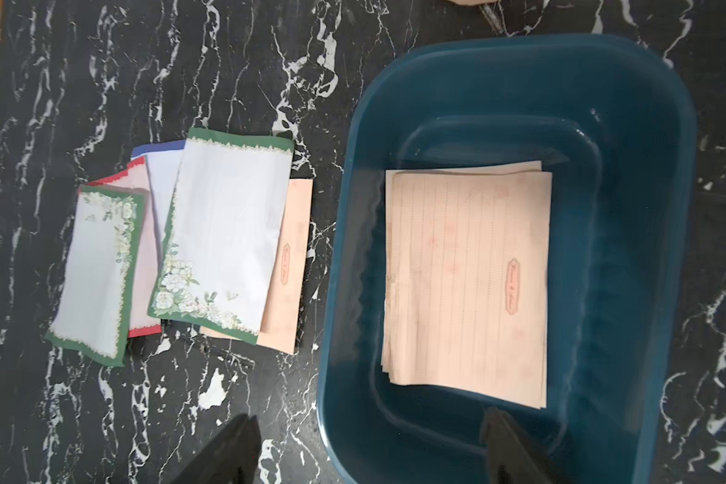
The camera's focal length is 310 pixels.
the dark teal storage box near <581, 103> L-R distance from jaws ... 11.8 centimetres right.
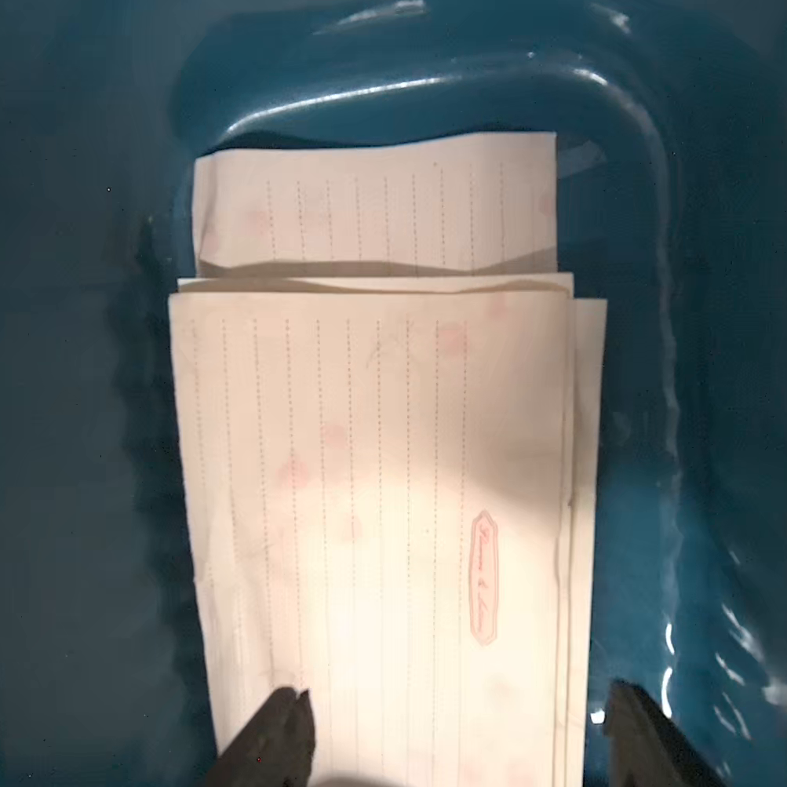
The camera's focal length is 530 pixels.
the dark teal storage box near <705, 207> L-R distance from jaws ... 5.4 centimetres right.
